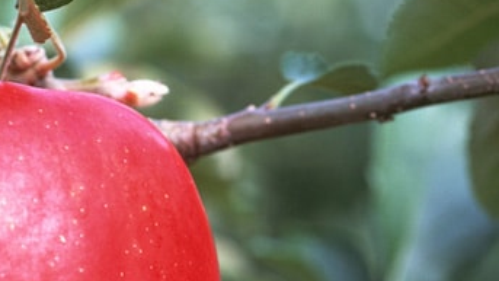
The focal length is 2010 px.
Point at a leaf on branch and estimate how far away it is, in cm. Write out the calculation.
Location: (322, 76)
Edge pixels: (284, 76), (377, 79)
Apparent span = √((377 − 284)² + (79 − 76)²) = 93 px
Physical span ≈ 1.8 cm
Depth = focal length × physical span ÷ apparent span = 2010 × 1.8 ÷ 93 = 38.9 cm
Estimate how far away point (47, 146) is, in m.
0.34
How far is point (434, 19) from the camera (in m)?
0.41
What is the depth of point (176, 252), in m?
0.35
